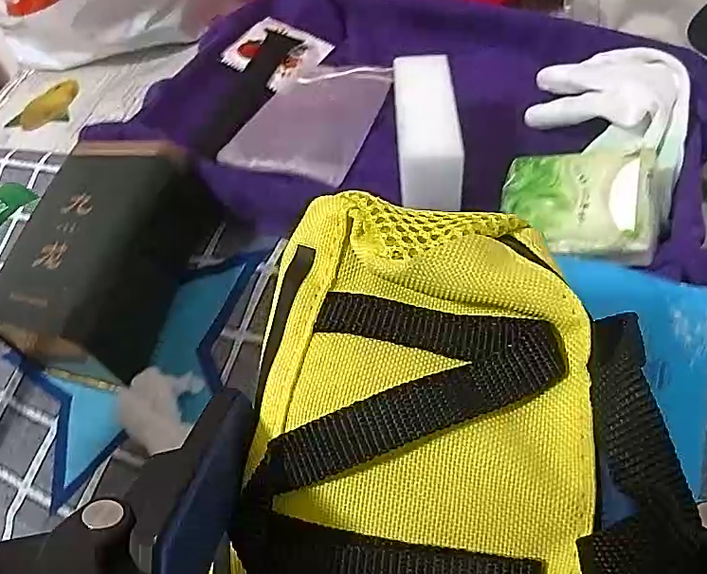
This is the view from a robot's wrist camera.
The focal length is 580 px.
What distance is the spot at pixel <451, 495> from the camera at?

9.6 cm

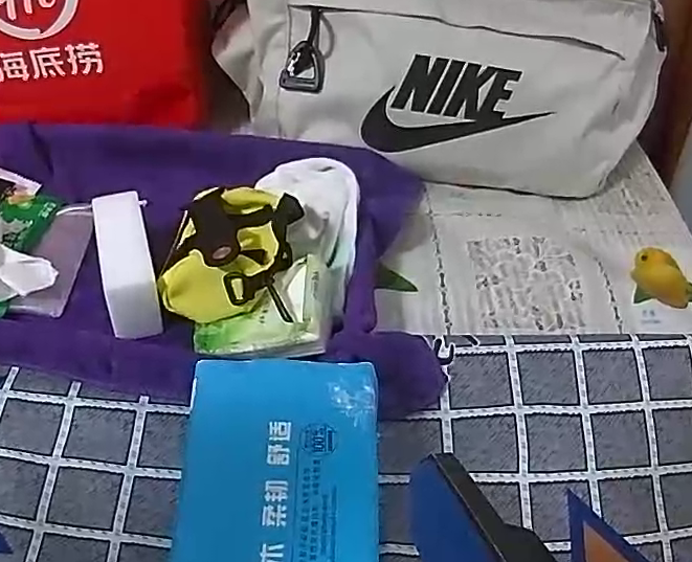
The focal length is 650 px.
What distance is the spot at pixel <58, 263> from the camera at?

40.4 cm

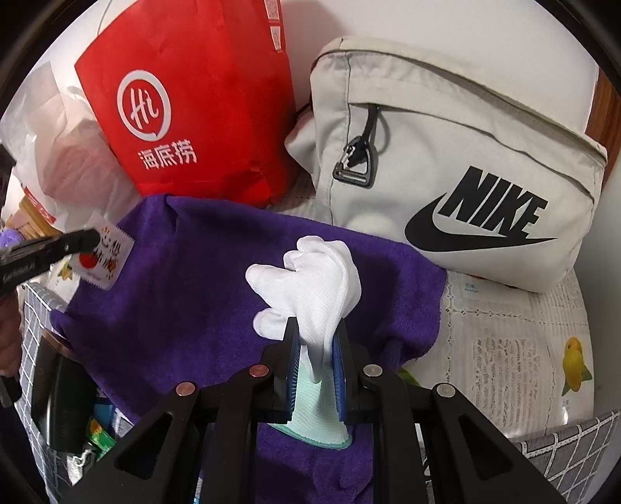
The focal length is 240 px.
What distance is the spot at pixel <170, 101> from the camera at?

14.5 cm

